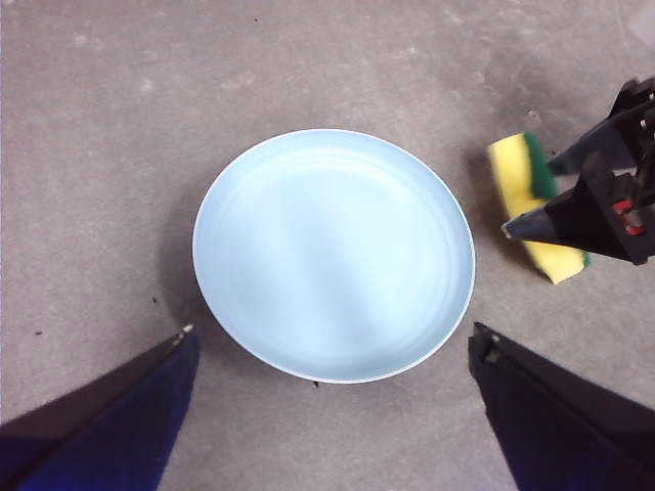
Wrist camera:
1. Does a 300 mm opening suffice to grasp the plate at (333, 257) across its width? Yes or no?
Yes
